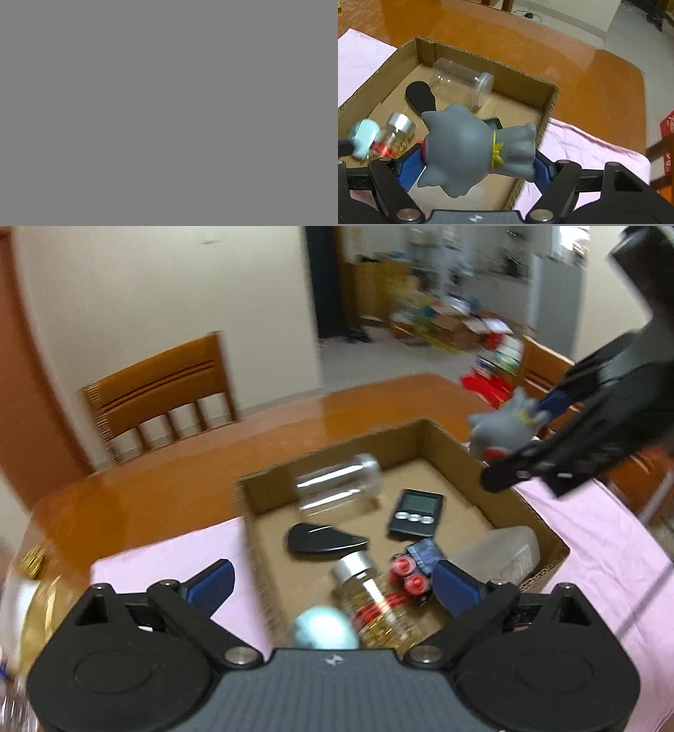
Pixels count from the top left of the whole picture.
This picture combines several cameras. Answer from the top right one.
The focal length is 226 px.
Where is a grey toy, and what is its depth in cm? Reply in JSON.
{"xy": [471, 147], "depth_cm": 11.2}
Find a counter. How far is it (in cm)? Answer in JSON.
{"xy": [513, 35], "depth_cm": 49.3}
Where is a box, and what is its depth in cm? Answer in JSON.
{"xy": [549, 107], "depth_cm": 29.5}
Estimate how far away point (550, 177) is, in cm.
9.6
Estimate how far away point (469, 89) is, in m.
0.34
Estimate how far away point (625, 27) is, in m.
2.02
